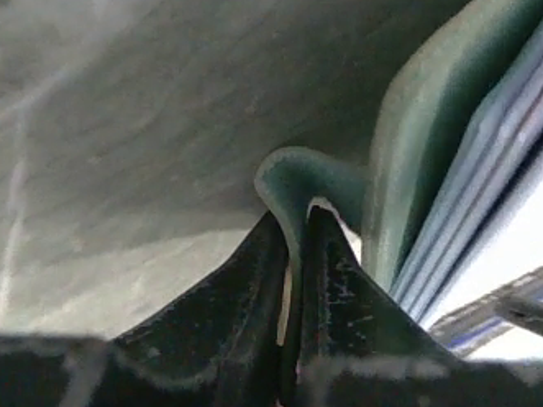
The nearer to the camera, of pixel (100, 41) and pixel (358, 69), is pixel (100, 41).
From the viewpoint of this photo, pixel (522, 87) is 11.4 cm away.
From where the picture was taken, pixel (301, 250) is about 11.7 cm away.
Comparing pixel (56, 27) and pixel (312, 205), the smaller distance from the camera belongs to pixel (56, 27).
The estimated distance from pixel (522, 87) to pixel (301, 250) is 4.6 cm.
From the lens, pixel (363, 115) is about 13.2 cm away.
